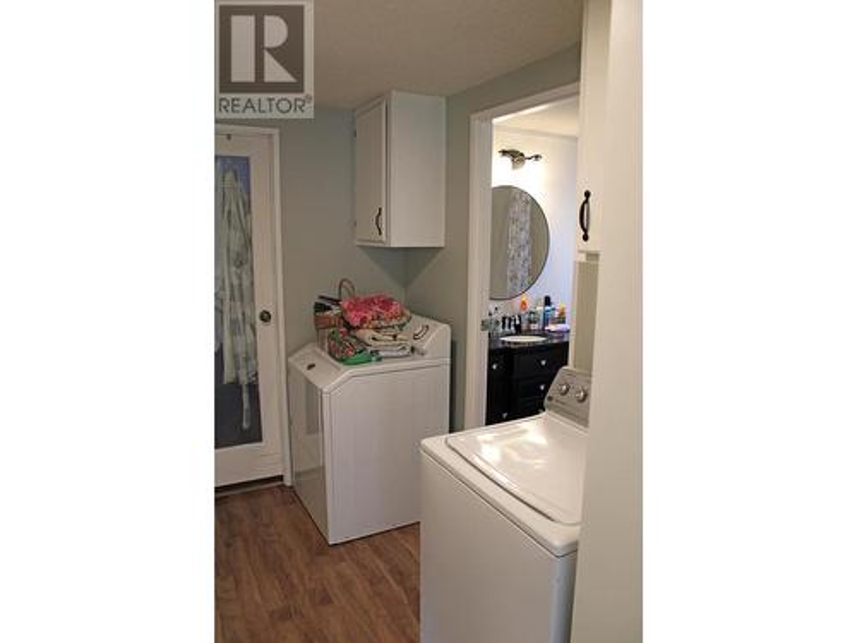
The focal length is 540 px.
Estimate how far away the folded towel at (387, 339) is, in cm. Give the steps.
Endpoints: (355, 336), (410, 336)
Physical span ≈ 28.8 cm
Span in pixels = 410 − 355 = 55 px
Depth = focal length × physical span / span in pixels = 540 × 28.8 / 55 = 282.8 cm
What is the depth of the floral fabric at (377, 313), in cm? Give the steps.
Endpoints: (341, 314), (404, 307)
Physical span ≈ 35.1 cm
Span in pixels = √((404 − 341)² + (314 − 307)²) = 63 px
Depth = focal length × physical span / span in pixels = 540 × 35.1 / 63 = 300.9 cm
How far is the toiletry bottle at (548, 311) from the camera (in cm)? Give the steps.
Endpoints: (548, 294), (546, 326)
Physical span ≈ 23.9 cm
Span in pixels = √((548 − 546)² + (326 − 294)²) = 32 px
Depth = focal length × physical span / span in pixels = 540 × 23.9 / 32 = 403.3 cm
